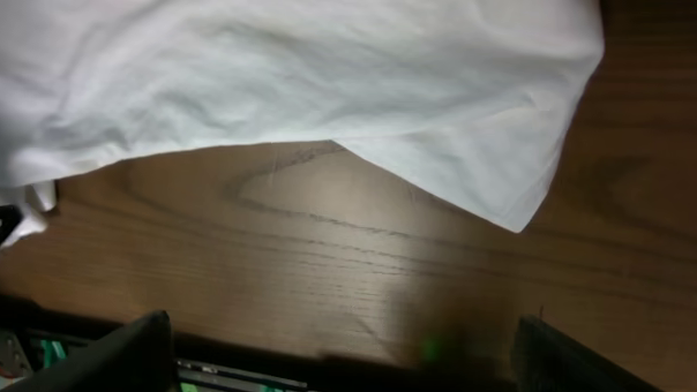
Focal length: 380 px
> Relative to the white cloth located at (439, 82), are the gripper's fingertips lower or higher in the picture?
Lower.
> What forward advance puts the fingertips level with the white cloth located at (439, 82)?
Around 15.0 cm.
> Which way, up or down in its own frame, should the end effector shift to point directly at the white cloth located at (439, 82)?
Up.
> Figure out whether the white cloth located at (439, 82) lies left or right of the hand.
Right.
